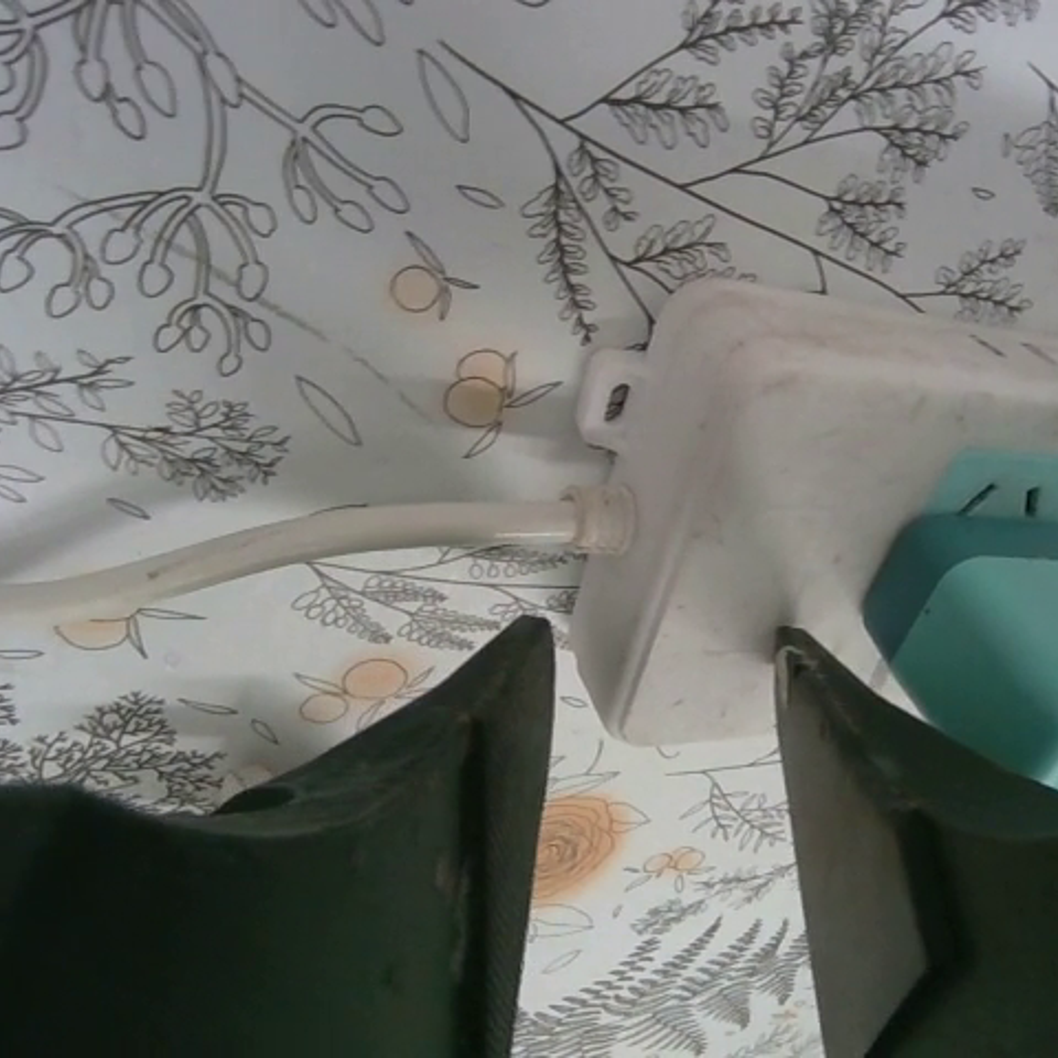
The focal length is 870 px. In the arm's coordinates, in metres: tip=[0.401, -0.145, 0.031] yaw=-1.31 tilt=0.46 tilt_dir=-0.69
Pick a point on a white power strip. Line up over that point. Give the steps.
White power strip: at (790, 424)
Going straight down, the gripper lands at: (660, 639)
Error right in the picture ≈ 0.016 m
Error up in the picture ≈ 0.043 m
Picture right, in the arm's axes = (cos(yaw), sin(yaw)) = (cos(-1.31), sin(-1.31)) = (0.258, -0.966)
Picture up, in the arm's axes = (-sin(yaw), cos(yaw)) = (0.966, 0.258)
Move = error right · picture right + error up · picture up = 0.016 · (0.258, -0.966) + 0.043 · (0.966, 0.258) = (0.046, -0.004) m
New position = tip + move = (0.401, -0.145) + (0.046, -0.004) = (0.447, -0.149) m
Length of the move = √(0.046² + (-0.004)²) = 0.046 m
Lined up before the move (within 0.02 m)? 0.046 ≥ 0.02, so no
